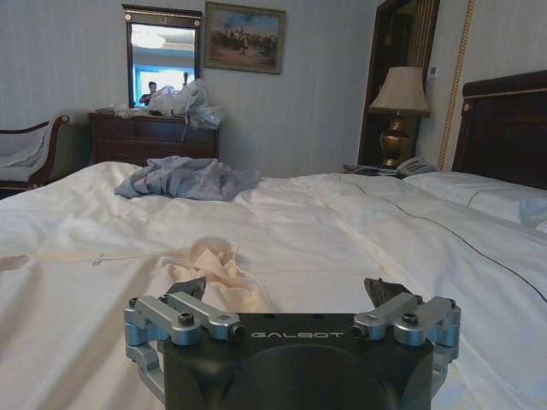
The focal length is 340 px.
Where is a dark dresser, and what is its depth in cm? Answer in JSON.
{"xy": [133, 140], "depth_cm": 308.9}
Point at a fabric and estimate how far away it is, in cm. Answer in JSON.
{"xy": [206, 179], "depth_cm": 126.7}
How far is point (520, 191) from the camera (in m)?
1.37
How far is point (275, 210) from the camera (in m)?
1.08
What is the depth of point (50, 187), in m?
1.21
